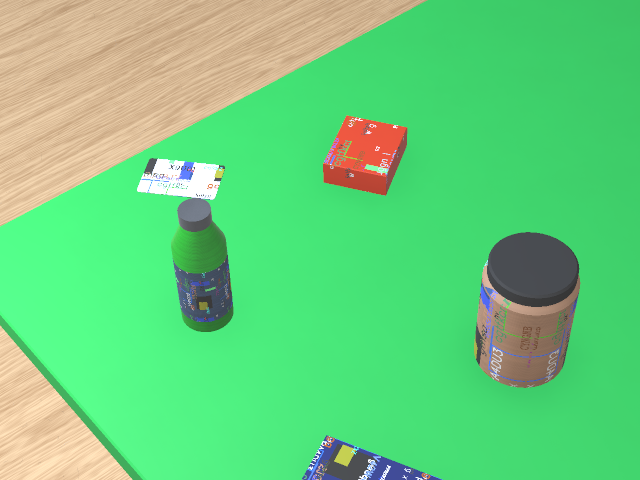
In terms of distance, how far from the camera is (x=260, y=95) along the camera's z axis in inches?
54.56

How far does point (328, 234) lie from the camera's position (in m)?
1.226

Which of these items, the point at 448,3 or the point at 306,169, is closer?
the point at 306,169

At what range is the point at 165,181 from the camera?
4.217 ft

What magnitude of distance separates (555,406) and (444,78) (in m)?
0.479

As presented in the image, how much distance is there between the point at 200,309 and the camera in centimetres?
111.4

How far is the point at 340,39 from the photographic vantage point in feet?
8.975

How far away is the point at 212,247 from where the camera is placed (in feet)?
3.505

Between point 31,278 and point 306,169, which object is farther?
point 306,169

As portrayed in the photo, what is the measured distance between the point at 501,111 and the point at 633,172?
0.168m

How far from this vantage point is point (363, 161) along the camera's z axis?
1260 millimetres

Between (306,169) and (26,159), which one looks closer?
(306,169)

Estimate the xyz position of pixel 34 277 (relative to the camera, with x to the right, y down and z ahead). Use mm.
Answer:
(-286, 38, 1192)

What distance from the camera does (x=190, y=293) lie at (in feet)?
3.612

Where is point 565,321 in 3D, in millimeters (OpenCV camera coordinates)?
(212, 70, 1027)

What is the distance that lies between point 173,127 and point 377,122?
1.287 meters

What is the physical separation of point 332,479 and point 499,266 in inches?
9.08
